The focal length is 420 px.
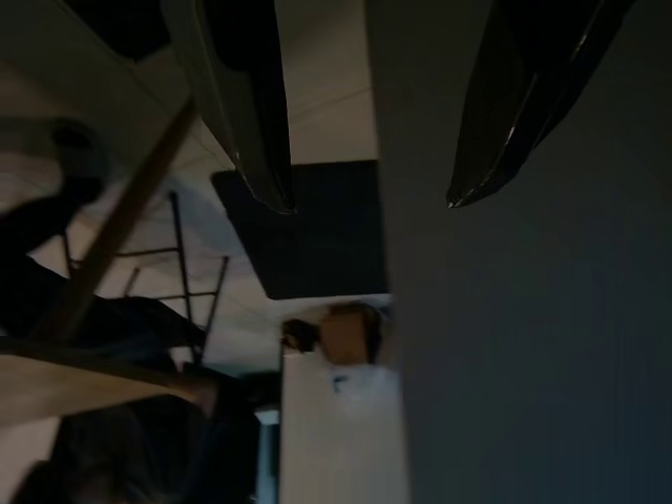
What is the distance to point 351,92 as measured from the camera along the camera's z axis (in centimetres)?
88.7

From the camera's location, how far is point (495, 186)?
92mm

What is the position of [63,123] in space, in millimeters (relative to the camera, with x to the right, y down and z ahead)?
(-617, -316, 945)

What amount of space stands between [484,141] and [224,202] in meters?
1.15

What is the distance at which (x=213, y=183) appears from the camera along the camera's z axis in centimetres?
111.0

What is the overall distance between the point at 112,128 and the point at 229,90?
1057 mm

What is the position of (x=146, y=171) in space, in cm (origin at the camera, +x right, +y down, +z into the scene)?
(-33.0, -15.8, 72.9)

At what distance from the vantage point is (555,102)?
0.07m

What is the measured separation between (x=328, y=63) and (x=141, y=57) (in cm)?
37.6

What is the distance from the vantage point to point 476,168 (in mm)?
92

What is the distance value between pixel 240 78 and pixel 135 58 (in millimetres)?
944

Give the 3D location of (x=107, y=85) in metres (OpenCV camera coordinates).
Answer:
(-0.483, -0.375, 0.881)

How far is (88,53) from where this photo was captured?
2.747ft

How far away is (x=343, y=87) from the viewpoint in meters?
0.88

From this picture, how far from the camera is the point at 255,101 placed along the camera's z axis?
70 millimetres

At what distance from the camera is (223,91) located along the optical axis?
0.07 m

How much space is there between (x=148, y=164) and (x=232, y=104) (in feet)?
2.48
